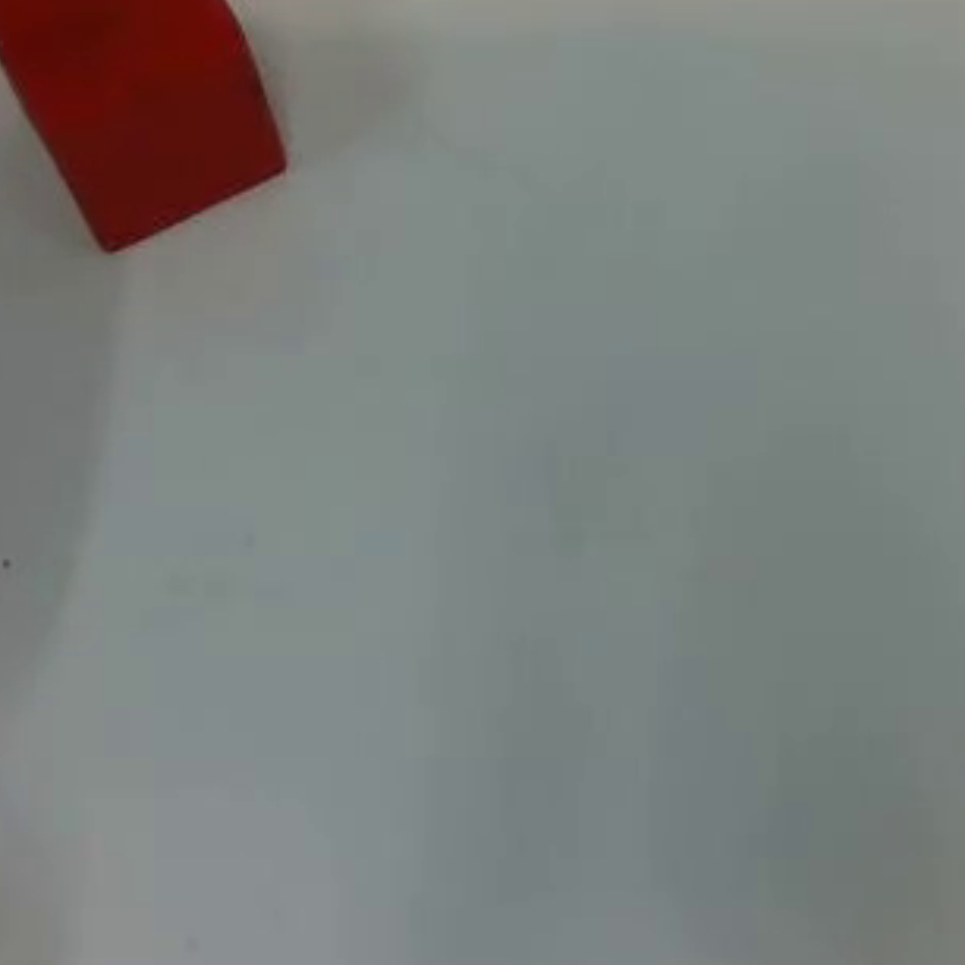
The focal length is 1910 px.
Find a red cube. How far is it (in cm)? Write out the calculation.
Pixel: (124, 64)
Opposite edges: (28, 117), (233, 15)
Size in pixels = sqrt((233 - 28)^2 + (117 - 15)^2) = 229 px
True size ≈ 4.9 cm
Depth = focal length * true size / size in pixels = 1910 * 4.9 / 229 = 40.9 cm
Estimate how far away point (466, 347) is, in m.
0.443
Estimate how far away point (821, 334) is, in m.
0.442
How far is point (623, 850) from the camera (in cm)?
40.1
